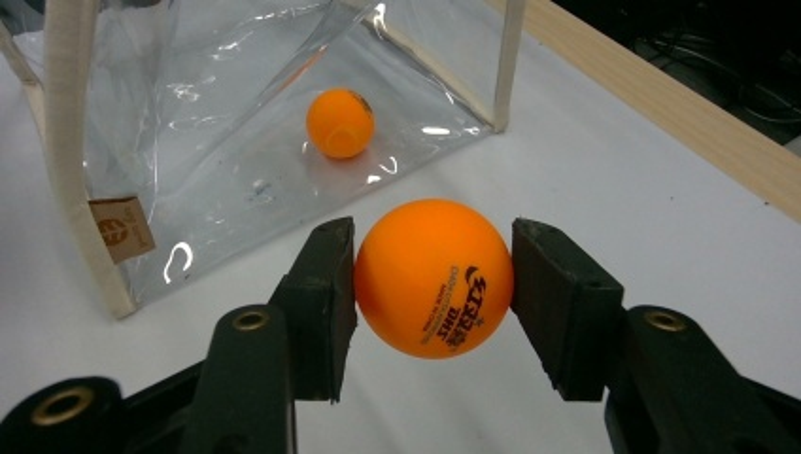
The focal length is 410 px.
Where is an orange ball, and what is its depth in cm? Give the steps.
Pixel: (435, 277)
Edge pixels: (434, 199), (434, 358)
Size in pixels = 358 - 199 = 159 px
Real size ~ 3.4 cm
Distance from the camera = focal length * real size / size in pixels = 410 * 3.4 / 159 = 8.8 cm
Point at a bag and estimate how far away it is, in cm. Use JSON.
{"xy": [237, 114], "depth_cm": 27.5}
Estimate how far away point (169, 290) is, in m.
0.201
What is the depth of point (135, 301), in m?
0.195
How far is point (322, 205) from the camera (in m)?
0.236
